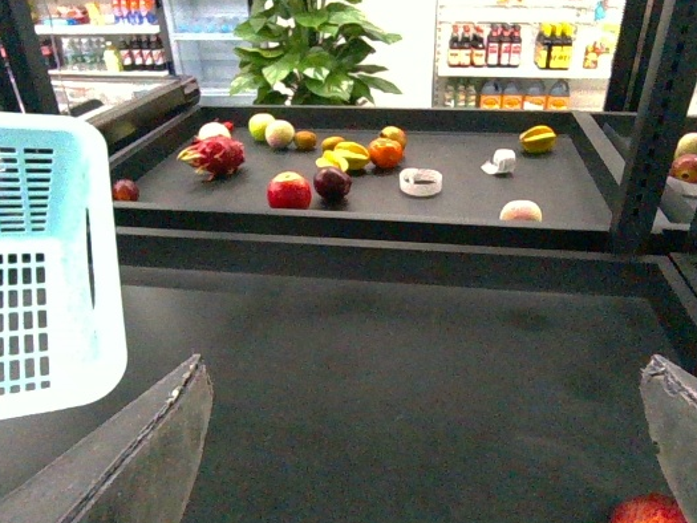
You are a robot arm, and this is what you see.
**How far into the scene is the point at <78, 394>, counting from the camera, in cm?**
40.5

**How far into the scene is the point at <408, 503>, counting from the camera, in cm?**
54.9

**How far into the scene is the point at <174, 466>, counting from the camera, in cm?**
8.6

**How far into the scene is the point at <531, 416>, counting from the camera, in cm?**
63.2

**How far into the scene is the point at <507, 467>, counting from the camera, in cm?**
57.7

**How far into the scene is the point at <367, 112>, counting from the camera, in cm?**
155.1

